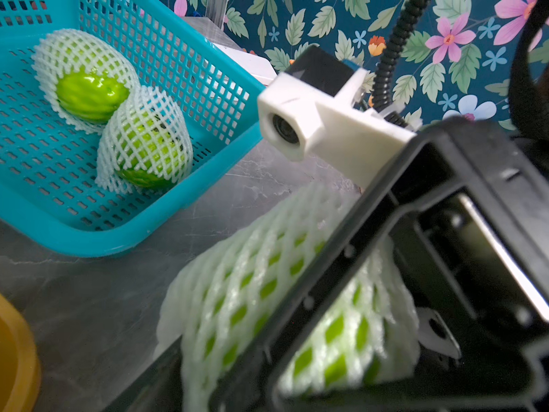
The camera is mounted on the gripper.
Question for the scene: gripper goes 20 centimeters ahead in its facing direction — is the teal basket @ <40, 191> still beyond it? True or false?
false

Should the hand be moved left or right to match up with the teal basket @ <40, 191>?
left

